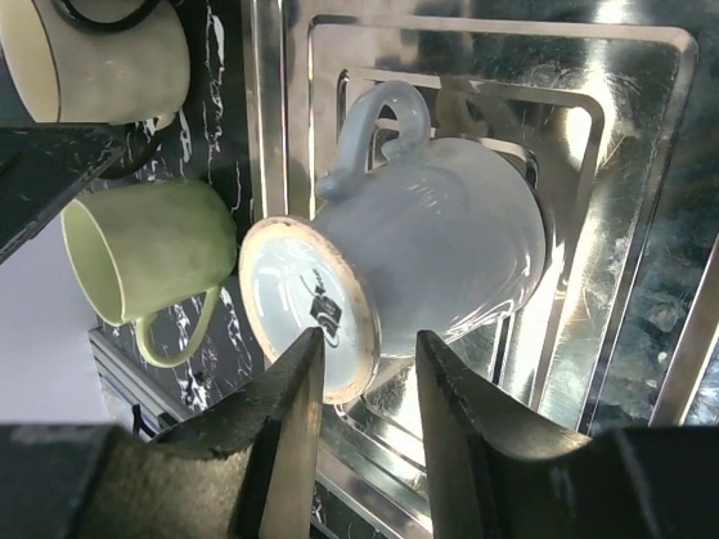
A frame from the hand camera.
pixel column 560, row 364 depth from viewpoint: 21.3 cm
dist pixel column 214, row 209 to pixel column 542, row 299: 23.0 cm
Euclidean distance pixel column 332, row 362 to the overturned mug at pixel column 435, row 241: 5.2 cm
